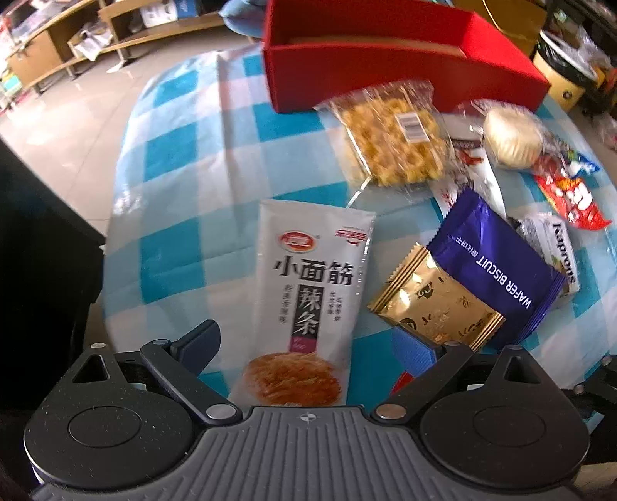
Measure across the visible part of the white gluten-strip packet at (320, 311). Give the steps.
Real span: about 5.5 cm
Endpoints: (255, 301), (356, 317)
Span in pixels = sqrt((356 - 255)^2 + (317 - 301)^2) = 102 px
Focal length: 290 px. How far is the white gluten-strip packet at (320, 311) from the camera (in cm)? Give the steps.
Depth = focal length * real span / span in pixels = 290 * 5.5 / 102 = 15.6 cm
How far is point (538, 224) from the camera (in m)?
0.169
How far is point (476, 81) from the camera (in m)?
0.187
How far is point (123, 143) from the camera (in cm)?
24.0
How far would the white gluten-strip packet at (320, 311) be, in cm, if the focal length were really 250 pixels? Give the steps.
Depth = focal length * real span / span in pixels = 250 * 5.5 / 102 = 13.5 cm
